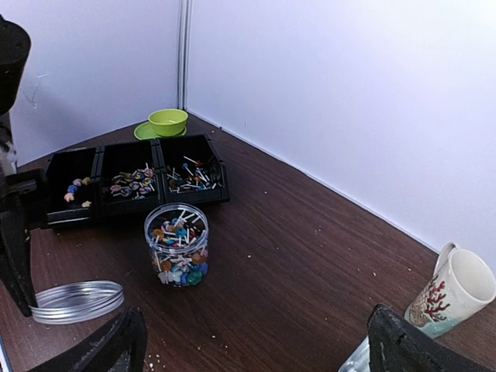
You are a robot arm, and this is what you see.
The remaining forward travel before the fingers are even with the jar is 24 cm.
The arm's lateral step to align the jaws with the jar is 11 cm to the left.
